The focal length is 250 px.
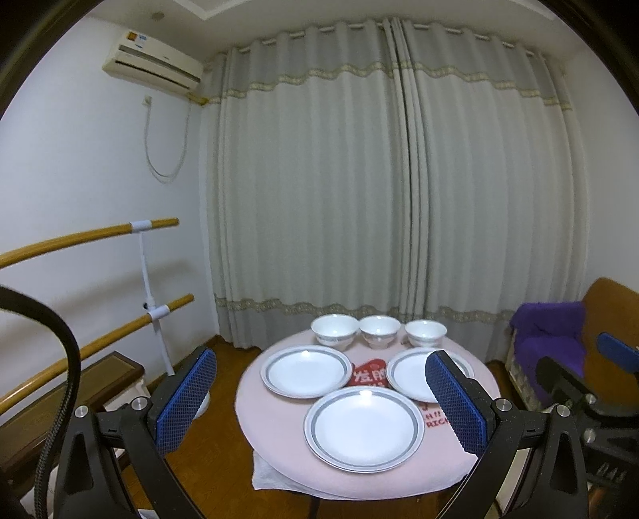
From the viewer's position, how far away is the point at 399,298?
4.716ft

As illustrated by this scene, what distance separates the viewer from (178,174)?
149.4 cm

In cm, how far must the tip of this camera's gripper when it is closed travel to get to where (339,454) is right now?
29.3

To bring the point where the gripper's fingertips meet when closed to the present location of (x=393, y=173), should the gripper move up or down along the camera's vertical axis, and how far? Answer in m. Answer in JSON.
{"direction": "up", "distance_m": 0.631}

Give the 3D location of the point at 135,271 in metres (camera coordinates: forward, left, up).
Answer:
(1.201, 1.092, 0.049)

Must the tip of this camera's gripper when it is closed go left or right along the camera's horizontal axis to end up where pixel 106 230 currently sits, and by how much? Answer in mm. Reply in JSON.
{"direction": "left", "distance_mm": 905}

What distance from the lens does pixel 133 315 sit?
118.1 centimetres

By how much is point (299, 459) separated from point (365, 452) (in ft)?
0.331

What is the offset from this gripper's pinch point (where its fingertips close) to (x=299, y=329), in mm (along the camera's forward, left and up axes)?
(1589, 132, -309)

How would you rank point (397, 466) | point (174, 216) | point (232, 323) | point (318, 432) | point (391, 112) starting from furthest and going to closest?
point (232, 323) > point (174, 216) > point (391, 112) > point (318, 432) > point (397, 466)

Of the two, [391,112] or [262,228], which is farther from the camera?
[262,228]

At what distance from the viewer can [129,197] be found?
1126 mm

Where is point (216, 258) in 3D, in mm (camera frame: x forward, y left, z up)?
(1748, 759, 156)

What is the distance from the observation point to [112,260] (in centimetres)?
103.6

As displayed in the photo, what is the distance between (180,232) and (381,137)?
1475 millimetres

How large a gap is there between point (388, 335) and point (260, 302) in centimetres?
127.8

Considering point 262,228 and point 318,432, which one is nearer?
point 318,432

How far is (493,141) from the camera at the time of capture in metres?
1.007

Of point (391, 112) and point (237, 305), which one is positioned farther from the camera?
point (237, 305)

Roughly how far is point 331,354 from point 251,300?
1.283 meters

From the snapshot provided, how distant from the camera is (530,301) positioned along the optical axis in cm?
119.7

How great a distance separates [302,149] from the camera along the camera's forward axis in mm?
1364

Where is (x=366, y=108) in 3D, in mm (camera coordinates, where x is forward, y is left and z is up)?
(1188, -281, 998)

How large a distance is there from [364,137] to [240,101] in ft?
3.101

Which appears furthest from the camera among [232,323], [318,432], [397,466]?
[232,323]

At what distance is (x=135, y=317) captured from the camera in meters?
1.197

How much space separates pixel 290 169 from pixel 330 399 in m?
1.355
